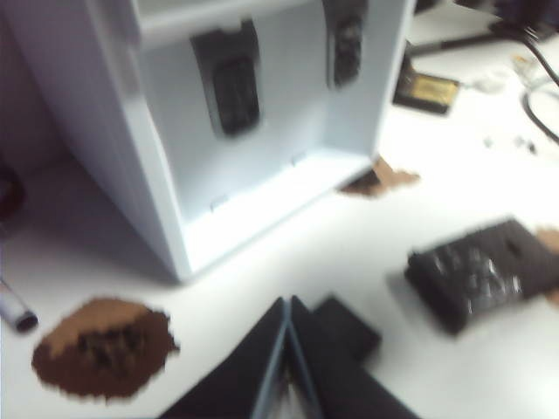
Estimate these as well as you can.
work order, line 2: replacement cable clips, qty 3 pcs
Is the box at (x=350, y=326) or the spot at (x=40, y=188) the nearer one?
box at (x=350, y=326)
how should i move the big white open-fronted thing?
keep it upright and lift it slowly
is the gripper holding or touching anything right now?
nothing clearly in its grip
Need to know if the spot at (x=342, y=245) is further from the camera than the spot at (x=163, y=247).
Yes
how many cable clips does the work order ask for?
it asks for 3 pcs.
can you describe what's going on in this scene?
a big white open-fronted unit stands on a pale surface, with dark fittings on its inner panel. brown patches and a few dark blocky objects are scattered around it, and a dark cable runs along the upper right. the picture is blurry, and the dark gripper shows at the bottom.
